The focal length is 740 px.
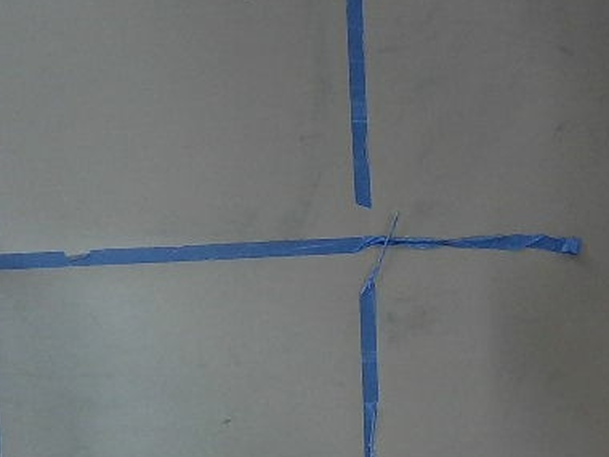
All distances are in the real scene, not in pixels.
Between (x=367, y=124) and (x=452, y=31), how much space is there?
7.8 cm

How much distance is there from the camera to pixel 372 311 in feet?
1.551

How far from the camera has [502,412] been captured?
1.547 ft

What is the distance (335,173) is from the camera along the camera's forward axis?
1.552 feet

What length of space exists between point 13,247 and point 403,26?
0.928ft

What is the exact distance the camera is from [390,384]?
0.473m

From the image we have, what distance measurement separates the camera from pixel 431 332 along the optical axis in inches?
18.60

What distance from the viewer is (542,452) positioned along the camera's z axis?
1.547 feet

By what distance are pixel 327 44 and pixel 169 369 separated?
0.754 feet

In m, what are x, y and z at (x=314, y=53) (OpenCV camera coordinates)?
(0.007, -0.109, 0.473)

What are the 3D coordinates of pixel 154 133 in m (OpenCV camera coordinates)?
(-0.094, -0.059, 0.474)

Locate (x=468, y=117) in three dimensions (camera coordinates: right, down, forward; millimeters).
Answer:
(104, -69, 472)

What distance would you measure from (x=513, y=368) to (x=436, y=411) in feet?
0.187

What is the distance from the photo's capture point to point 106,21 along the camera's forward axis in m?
0.473

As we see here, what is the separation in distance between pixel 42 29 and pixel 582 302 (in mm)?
382

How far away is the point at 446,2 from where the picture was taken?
1.547ft

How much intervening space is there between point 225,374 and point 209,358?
0.048 feet

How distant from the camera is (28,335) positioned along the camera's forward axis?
475 millimetres
